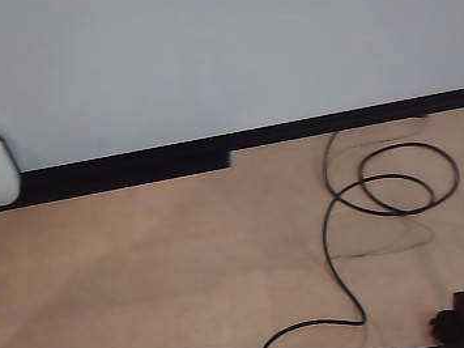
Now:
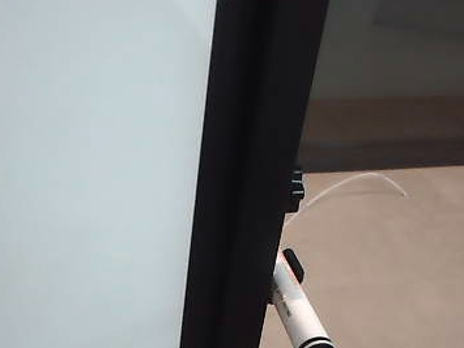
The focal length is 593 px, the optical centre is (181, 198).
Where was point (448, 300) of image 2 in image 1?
out of view
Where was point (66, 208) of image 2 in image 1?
out of view
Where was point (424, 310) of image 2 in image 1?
out of view
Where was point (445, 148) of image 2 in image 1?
out of view
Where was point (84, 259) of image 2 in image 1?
out of view
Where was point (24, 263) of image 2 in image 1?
out of view
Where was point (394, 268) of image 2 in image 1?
out of view
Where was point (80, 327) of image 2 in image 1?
out of view
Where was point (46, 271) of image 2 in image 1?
out of view
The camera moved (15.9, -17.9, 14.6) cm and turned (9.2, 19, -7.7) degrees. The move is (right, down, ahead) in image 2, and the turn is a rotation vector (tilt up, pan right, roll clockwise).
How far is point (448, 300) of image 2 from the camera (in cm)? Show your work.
Match in image 1: out of view, so can't triangulate
Depth by eye ≈ 153.0 cm
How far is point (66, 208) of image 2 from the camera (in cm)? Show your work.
Match in image 1: out of view, so can't triangulate
Depth by eye ≈ 24.2 cm
